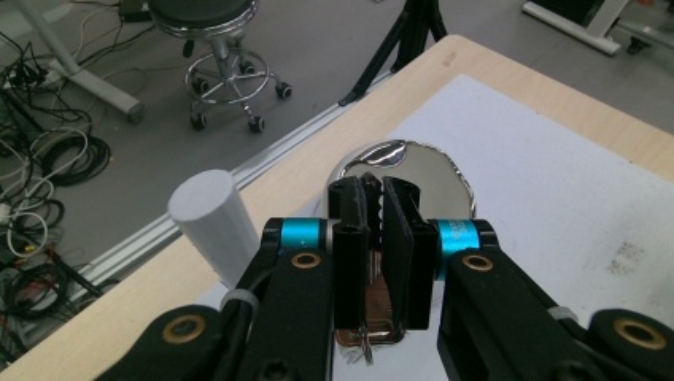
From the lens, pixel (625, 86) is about 1.51 metres away.
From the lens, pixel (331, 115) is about 1.39 metres away.
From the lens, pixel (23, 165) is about 1.19 metres away.
